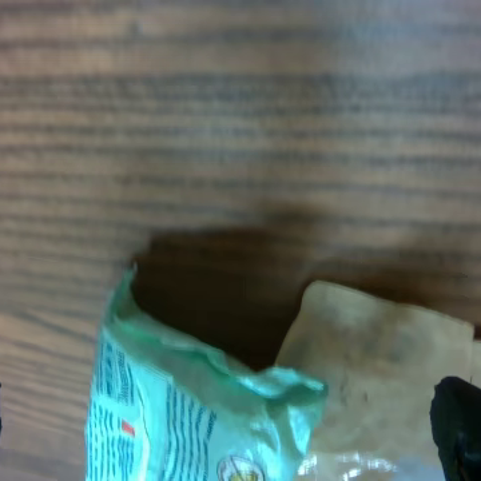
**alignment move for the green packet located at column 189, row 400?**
Left 0.9 centimetres; down 1.4 centimetres

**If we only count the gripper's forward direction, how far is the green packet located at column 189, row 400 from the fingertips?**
~1.3 centimetres

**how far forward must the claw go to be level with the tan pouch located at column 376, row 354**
~2.3 centimetres

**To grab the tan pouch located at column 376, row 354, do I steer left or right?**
Right

